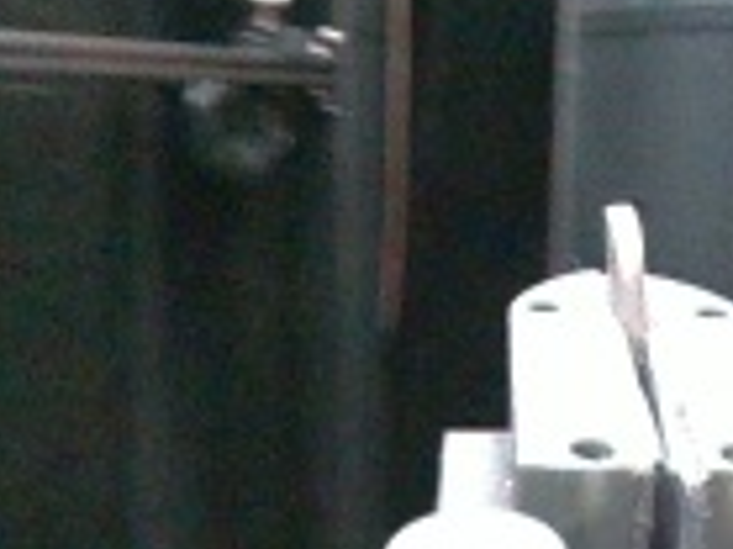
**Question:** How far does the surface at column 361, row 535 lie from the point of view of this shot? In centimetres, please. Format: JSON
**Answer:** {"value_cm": 165}

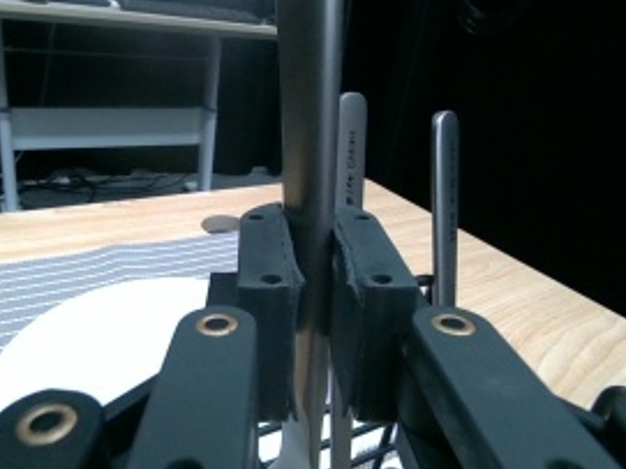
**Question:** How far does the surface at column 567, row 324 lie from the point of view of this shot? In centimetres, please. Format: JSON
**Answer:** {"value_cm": 44}

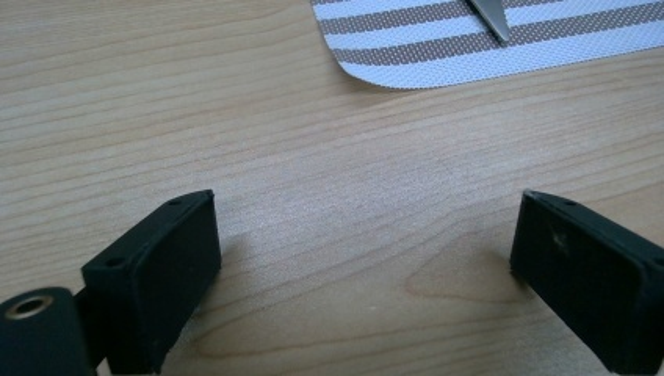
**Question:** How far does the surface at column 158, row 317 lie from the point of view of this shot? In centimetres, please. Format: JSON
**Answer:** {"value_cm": 6}

